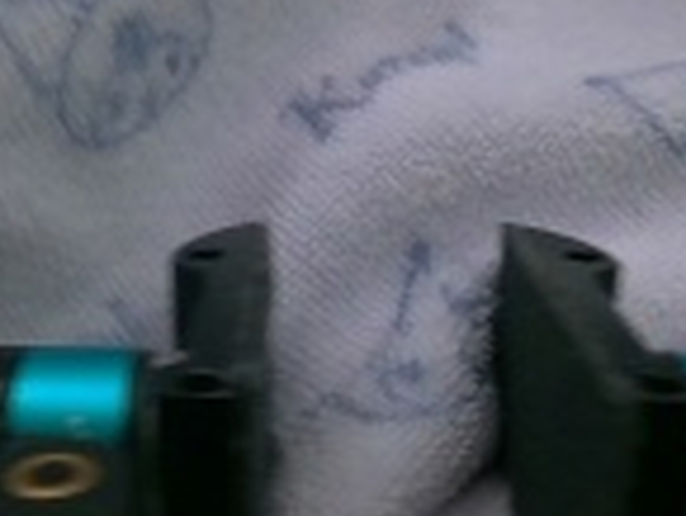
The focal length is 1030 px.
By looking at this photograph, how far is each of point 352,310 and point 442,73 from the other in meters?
0.039

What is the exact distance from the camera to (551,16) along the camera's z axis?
0.475 feet

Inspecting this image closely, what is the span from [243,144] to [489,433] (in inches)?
1.86

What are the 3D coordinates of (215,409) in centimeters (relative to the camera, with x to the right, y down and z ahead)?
(-1.0, 1.1, 7.6)

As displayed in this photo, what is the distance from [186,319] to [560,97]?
0.181 ft

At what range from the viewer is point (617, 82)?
0.417ft

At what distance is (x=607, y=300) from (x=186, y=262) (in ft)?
0.124

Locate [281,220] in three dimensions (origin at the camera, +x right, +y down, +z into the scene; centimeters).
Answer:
(-0.7, -0.4, 11.4)

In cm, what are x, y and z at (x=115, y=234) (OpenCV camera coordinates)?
(-2.6, -0.3, 11.5)

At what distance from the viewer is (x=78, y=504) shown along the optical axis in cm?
6.8

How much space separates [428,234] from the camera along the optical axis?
113 millimetres

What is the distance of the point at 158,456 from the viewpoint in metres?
0.077

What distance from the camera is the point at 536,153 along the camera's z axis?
0.386ft

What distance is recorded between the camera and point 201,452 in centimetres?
7.6

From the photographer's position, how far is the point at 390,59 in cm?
13.7

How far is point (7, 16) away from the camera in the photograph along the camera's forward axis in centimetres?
10.5

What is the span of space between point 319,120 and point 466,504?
0.169ft

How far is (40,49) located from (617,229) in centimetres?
6.6
